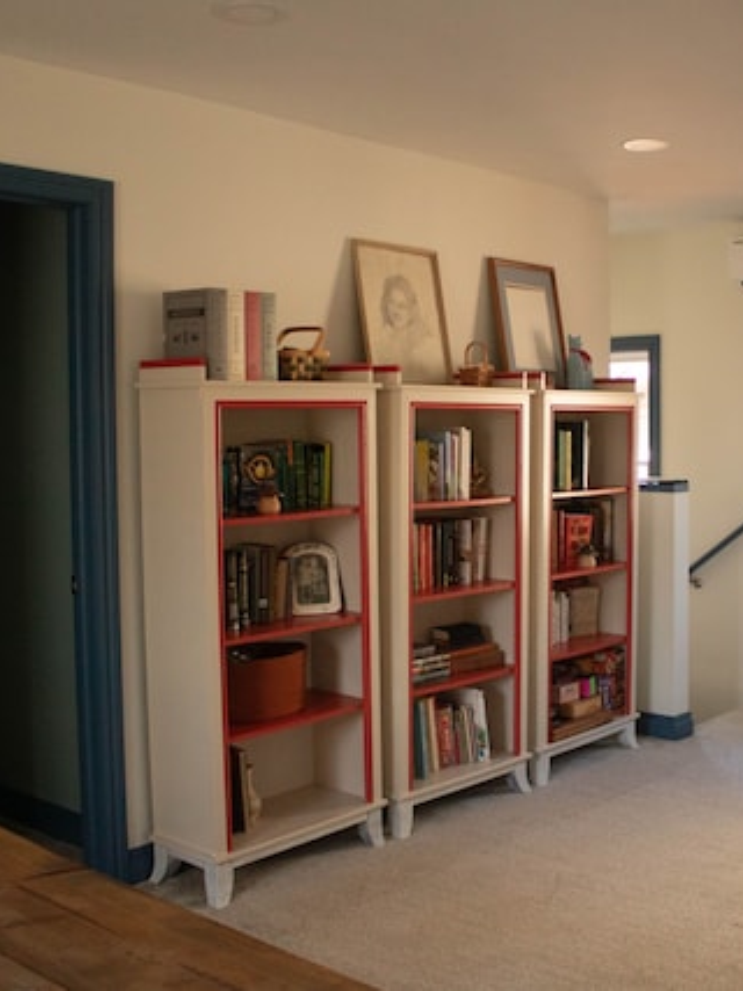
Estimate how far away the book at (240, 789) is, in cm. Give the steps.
Edge pixels: (238, 746), (242, 833)
Real size ≈ 26.1 cm
Apparent size = sqrt((242 - 238)^2 + (833 - 746)^2) = 87 px
Focal length ≈ 1220 px
Distance from the camera = focal length * real size / apparent size = 1220 * 26.1 / 87 = 366.0 cm
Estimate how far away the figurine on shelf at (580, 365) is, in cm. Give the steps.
Edge pixels: (578, 335), (578, 389)
Real size ≈ 22.1 cm
Apparent size = 389 - 335 = 54 px
Distance from the camera = focal length * real size / apparent size = 1220 * 22.1 / 54 = 499.3 cm
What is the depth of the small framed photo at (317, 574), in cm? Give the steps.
Edge pixels: (313, 541), (313, 616)
Real size ≈ 23.8 cm
Apparent size = 616 - 541 = 75 px
Distance from the camera = focal length * real size / apparent size = 1220 * 23.8 / 75 = 387.1 cm
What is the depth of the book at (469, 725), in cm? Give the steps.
Edge pixels: (466, 689), (479, 762)
Real size ≈ 26.9 cm
Apparent size = sqrt((479 - 466)^2 + (762 - 689)^2) = 74 px
Distance from the camera = focal length * real size / apparent size = 1220 * 26.9 / 74 = 443.5 cm
